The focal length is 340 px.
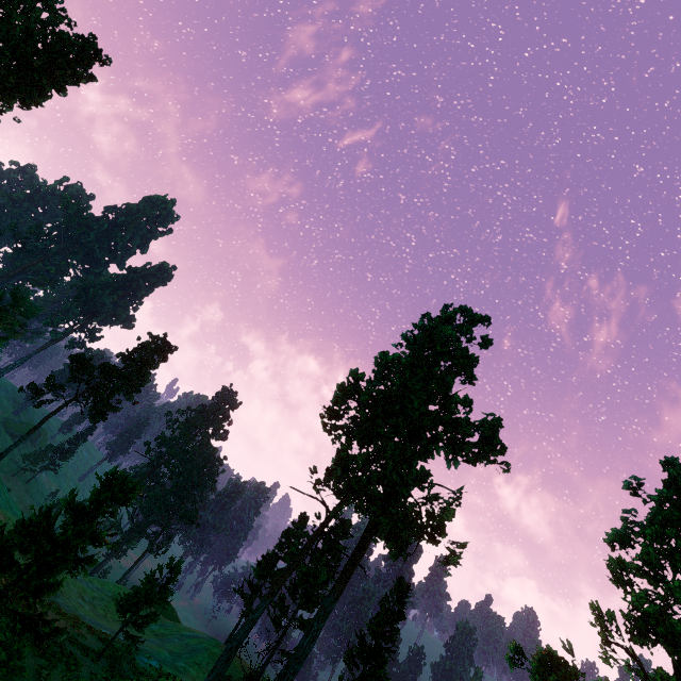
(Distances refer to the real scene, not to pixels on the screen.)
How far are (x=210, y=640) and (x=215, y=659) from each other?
5.04 metres

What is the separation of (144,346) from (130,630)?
103ft

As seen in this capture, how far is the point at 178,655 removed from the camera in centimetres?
3058

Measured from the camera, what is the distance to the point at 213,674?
2016 cm

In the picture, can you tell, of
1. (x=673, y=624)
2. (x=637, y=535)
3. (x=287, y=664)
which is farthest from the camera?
(x=287, y=664)

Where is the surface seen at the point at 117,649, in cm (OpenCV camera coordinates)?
(-1599, 2217, 2442)

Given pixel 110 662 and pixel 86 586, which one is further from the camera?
pixel 86 586

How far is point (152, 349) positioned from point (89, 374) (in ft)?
24.6

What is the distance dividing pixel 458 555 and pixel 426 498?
5098mm

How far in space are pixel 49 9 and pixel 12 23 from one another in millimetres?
6050

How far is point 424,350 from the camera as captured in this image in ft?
103

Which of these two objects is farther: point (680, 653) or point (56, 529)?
point (56, 529)

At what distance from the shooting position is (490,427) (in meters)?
26.6

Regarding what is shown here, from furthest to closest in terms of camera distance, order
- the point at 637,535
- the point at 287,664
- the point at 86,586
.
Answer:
1. the point at 86,586
2. the point at 287,664
3. the point at 637,535

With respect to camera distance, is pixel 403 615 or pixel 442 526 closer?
pixel 442 526

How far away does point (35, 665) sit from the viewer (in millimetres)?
16172

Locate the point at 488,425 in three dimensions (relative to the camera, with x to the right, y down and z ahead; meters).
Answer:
(11.52, 6.56, 26.42)

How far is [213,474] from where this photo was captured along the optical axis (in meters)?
72.7

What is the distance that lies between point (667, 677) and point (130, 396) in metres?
51.4

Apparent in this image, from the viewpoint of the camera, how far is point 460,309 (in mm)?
39125

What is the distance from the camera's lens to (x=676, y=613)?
12.5 m

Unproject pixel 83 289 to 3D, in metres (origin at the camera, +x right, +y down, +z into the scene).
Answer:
(-57.26, -11.26, 75.88)

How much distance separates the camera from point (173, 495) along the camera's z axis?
67.8 metres
